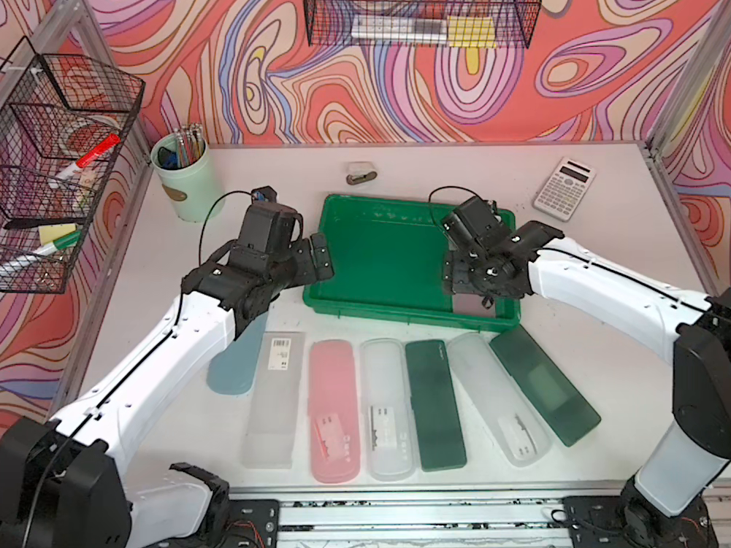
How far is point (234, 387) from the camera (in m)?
0.874
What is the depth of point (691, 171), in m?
1.145
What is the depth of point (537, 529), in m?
0.766
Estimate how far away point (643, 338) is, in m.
0.519
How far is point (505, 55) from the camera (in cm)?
110.0
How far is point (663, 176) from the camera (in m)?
1.232
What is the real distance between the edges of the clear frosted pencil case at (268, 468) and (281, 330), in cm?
20.9
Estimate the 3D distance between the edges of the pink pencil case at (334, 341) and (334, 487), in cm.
22.2
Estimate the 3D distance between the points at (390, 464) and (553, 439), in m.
0.257
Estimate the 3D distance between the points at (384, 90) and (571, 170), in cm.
44.3
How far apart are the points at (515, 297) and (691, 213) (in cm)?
59.5
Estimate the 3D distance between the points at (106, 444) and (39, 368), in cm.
58.2
